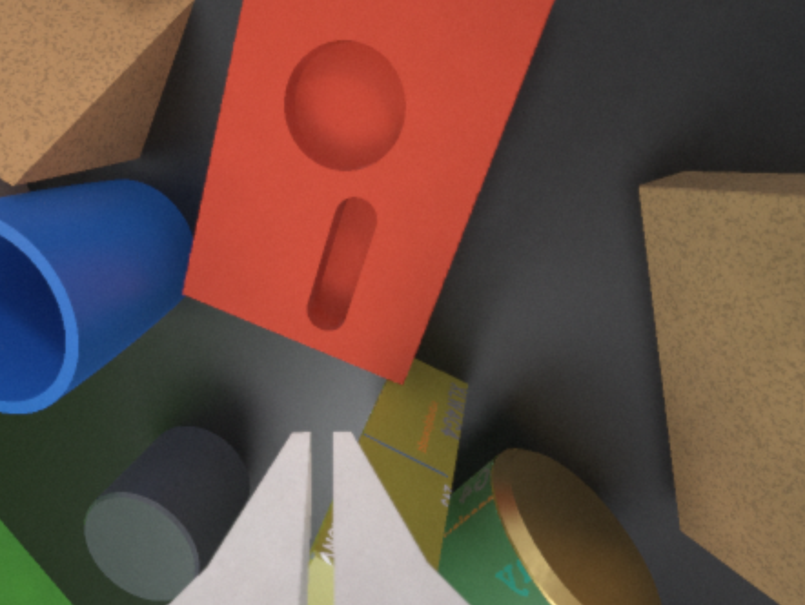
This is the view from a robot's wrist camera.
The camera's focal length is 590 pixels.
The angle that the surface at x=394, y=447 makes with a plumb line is 0 deg.
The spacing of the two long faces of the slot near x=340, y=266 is 0.015 metres.
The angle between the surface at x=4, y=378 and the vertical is 1 deg.
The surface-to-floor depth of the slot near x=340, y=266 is 0.013 metres.
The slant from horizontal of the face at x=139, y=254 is 87 deg.
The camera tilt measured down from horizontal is 67 deg.
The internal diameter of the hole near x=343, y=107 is 0.040 metres.
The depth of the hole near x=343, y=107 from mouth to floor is 0.010 metres.
